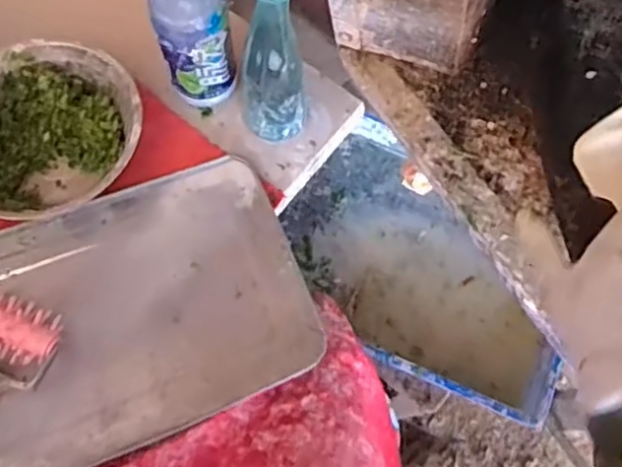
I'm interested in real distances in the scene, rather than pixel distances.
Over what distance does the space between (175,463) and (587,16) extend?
1.692 feet

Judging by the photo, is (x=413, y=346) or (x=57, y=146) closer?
(x=57, y=146)

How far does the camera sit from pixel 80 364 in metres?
0.615

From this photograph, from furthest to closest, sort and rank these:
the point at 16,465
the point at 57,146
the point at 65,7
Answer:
1. the point at 65,7
2. the point at 57,146
3. the point at 16,465

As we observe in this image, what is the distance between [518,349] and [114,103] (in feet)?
1.969

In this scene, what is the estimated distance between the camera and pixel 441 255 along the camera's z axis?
37.23 inches

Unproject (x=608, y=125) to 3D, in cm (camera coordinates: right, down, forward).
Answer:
(23.3, -8.6, 50.8)

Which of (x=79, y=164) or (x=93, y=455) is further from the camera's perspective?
(x=79, y=164)

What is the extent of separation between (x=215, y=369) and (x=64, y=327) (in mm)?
147

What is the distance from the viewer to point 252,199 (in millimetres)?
667

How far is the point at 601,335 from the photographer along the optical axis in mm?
431

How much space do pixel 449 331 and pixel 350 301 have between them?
0.453 feet

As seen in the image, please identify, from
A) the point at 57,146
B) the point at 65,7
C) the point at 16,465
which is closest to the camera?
the point at 16,465

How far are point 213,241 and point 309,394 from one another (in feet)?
0.565

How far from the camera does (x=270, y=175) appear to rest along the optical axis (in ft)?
2.243

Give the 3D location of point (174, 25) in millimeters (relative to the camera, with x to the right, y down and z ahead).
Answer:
(-121, -186, 568)

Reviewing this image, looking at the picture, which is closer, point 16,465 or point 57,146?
point 16,465

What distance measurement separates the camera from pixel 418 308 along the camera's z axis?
0.915m

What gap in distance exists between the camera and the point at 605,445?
0.408 meters

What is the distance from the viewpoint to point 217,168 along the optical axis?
0.679 meters

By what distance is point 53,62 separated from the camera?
66.5cm

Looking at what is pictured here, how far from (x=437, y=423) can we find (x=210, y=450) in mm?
844

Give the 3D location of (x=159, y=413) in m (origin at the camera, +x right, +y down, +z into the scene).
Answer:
(-0.134, 0.156, 0.600)
